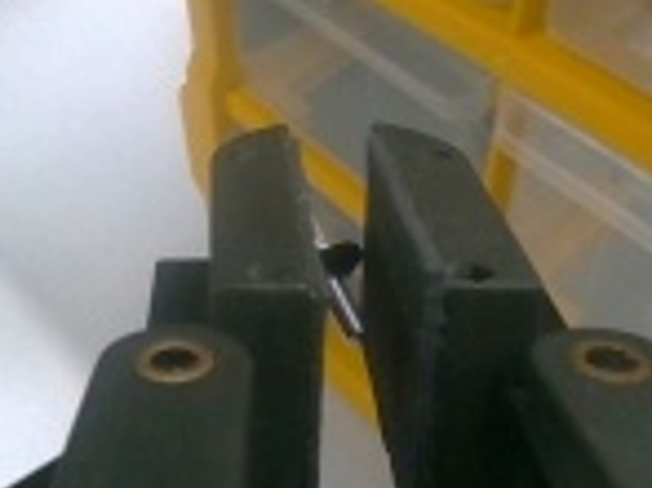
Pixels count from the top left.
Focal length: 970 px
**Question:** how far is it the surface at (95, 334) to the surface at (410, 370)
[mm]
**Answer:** 366

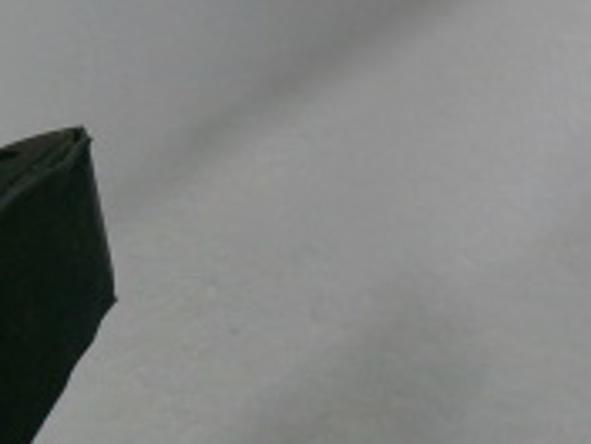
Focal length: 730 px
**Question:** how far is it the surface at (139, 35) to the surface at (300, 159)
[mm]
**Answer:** 59

